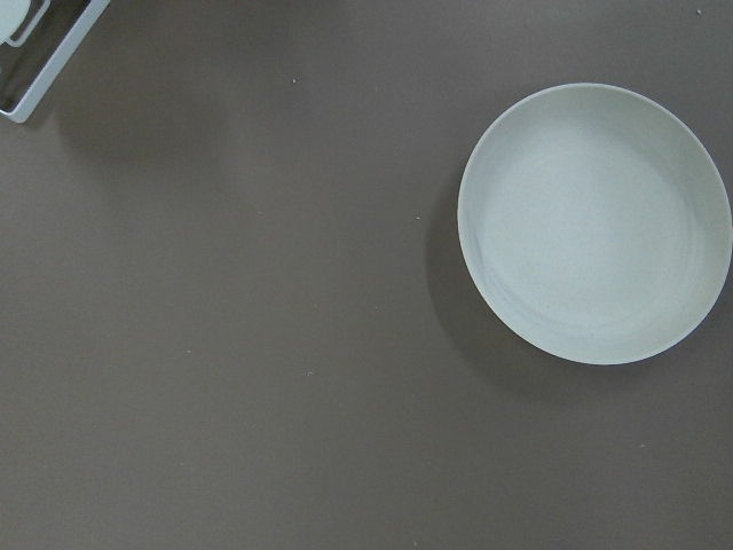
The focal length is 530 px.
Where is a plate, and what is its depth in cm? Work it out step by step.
Position in the image: (596, 224)
Opposite edges: (493, 122), (697, 327)
Size in the image = √((697 - 493)² + (327 - 122)²) = 289 px
Real size ≈ 20.5 cm
Distance from the camera = focal length × real size / size in the image = 530 × 20.5 / 289 = 37.6 cm
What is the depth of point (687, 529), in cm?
37.9
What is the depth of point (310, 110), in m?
0.383
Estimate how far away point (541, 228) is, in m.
0.390
